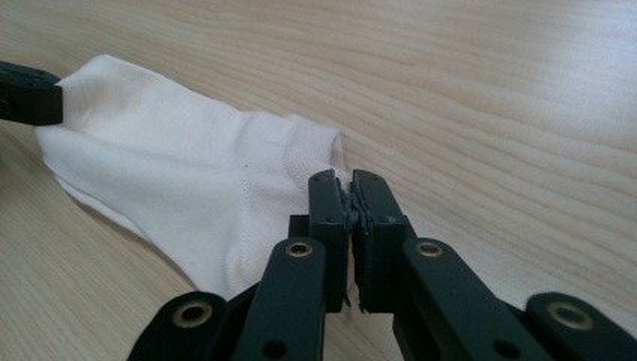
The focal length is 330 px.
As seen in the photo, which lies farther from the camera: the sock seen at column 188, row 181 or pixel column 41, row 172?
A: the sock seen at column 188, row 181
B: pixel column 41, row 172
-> B
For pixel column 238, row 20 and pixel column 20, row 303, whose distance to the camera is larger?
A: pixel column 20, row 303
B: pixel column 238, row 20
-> B
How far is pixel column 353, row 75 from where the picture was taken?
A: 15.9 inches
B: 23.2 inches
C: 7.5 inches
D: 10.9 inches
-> C
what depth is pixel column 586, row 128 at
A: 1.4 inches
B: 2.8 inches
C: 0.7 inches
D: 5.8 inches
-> D
